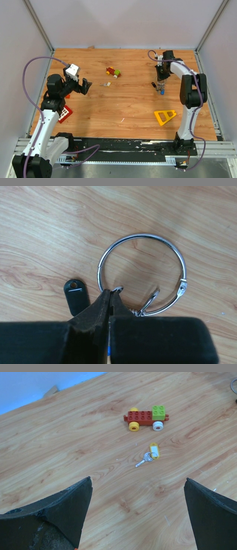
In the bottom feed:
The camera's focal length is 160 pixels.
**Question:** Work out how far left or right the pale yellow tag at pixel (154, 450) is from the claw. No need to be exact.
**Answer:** right 4 centimetres

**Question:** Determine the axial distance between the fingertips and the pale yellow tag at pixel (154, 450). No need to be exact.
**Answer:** 20 centimetres

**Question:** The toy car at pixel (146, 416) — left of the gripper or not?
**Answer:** no

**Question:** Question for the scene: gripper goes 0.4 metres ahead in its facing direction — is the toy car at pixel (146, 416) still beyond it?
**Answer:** no

